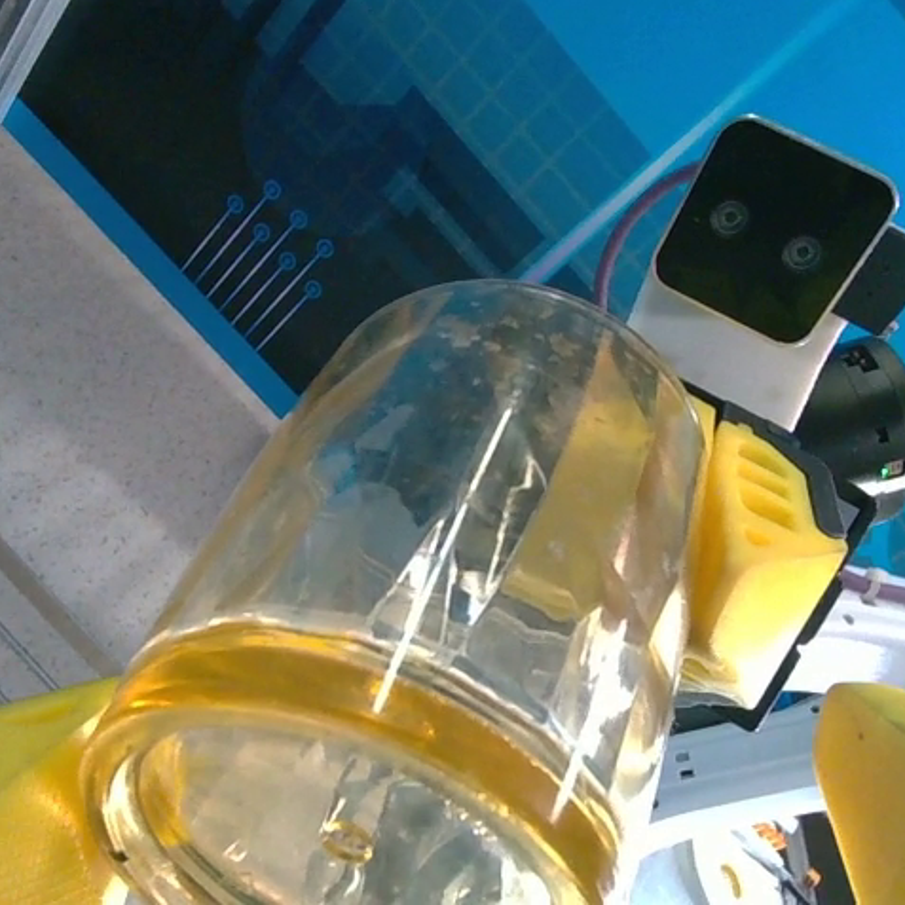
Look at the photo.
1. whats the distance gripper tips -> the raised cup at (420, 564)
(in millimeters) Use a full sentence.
Right now, the raised cup at (420, 564) is 29 millimeters from the gripper tips.
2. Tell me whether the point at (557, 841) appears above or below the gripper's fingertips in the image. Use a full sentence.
In the image, the point at (557, 841) is below the gripper's fingertips.
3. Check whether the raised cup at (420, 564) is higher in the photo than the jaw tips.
Yes.
